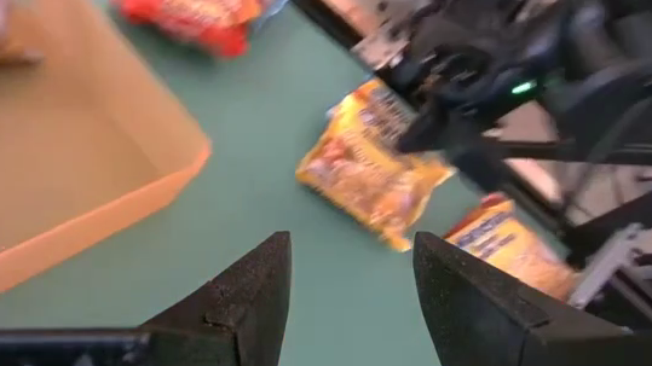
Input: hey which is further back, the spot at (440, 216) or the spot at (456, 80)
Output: the spot at (440, 216)
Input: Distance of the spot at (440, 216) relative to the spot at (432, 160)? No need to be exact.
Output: 87 mm
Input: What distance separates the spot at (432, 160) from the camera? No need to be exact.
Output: 428 mm
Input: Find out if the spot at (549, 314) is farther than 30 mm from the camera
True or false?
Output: true
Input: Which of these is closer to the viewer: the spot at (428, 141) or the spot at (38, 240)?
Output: the spot at (38, 240)
